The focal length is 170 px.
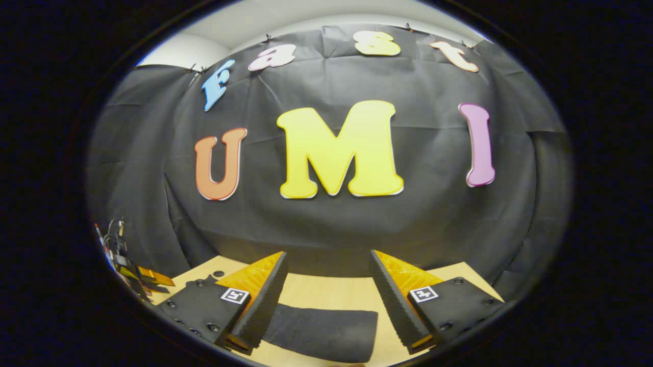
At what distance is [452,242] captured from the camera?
448mm

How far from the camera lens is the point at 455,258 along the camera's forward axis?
458 millimetres

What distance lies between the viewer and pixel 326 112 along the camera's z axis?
468 mm

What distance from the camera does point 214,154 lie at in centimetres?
52.8

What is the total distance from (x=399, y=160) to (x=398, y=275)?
42.0 centimetres

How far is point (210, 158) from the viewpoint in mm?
530

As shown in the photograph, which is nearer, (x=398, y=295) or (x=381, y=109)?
(x=398, y=295)

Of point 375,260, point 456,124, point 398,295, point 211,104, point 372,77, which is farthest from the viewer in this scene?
point 211,104

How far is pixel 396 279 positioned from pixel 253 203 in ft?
1.76

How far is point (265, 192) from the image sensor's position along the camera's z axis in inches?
20.43

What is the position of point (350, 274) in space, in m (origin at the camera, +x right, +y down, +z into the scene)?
(0.087, 0.383, 0.546)

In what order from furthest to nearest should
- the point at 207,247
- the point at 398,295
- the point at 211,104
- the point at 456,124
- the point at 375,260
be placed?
the point at 207,247 → the point at 211,104 → the point at 456,124 → the point at 375,260 → the point at 398,295

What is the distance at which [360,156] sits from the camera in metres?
0.46

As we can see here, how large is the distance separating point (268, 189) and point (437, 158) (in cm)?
55.5

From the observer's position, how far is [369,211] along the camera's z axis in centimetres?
47.2

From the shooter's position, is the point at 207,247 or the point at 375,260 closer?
the point at 375,260

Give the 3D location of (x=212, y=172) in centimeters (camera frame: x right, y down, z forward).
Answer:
(-45.8, -7.1, 53.5)

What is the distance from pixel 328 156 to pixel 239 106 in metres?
0.44

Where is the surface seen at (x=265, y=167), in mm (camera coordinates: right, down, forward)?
(-207, -74, 513)

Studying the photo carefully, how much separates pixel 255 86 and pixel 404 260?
952 millimetres

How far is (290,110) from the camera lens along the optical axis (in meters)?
0.48

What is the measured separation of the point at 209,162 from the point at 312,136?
437 mm

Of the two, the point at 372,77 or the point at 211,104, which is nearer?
the point at 372,77
